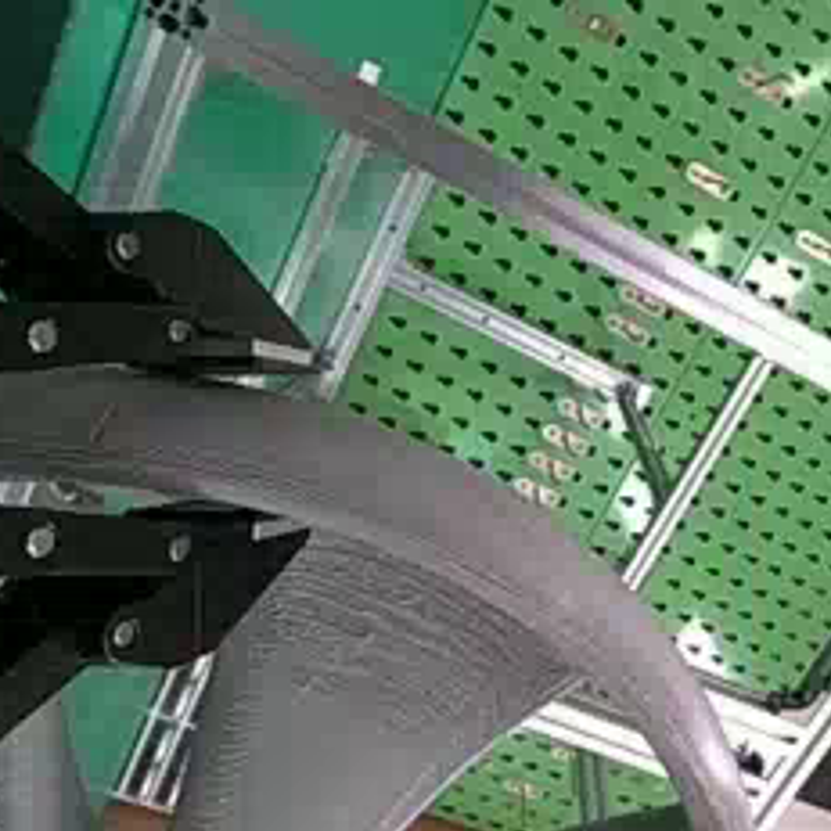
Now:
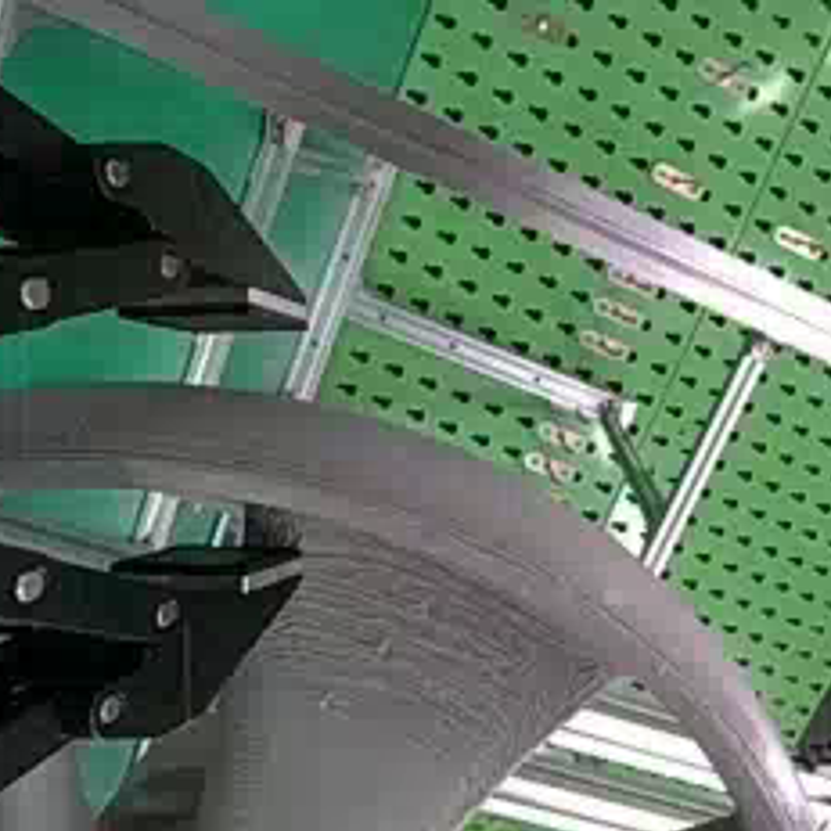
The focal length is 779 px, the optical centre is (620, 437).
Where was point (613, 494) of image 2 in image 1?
[623, 470]
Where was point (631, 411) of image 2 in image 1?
[646, 394]
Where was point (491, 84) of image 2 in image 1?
[540, 75]
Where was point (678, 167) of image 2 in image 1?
[710, 167]
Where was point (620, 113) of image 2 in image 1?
[660, 112]
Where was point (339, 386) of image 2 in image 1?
[377, 348]
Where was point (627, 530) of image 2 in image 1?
[634, 505]
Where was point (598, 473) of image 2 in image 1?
[611, 449]
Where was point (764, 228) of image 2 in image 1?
[787, 231]
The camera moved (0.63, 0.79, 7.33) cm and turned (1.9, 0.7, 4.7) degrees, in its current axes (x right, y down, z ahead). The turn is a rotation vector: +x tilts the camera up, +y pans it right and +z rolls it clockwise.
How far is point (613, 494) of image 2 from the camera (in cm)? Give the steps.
In image 1: (623, 470)
Lens distortion: small
Without the rotation = (623, 470) rotated by (-1.9, -0.7, -4.7) degrees = (617, 496)
Shift in x = 617 - 613 = 4 px, too small to triangulate
Depth by eye ≈ 119.7 cm
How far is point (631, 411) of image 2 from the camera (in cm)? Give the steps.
In image 1: (646, 394)
Lens distortion: small
Without the rotation = (646, 394) rotated by (-1.9, -0.7, -4.7) degrees = (634, 418)
Shift in y = 418 - 411 = 7 px, too small to triangulate
Depth by eye ≈ 115.4 cm
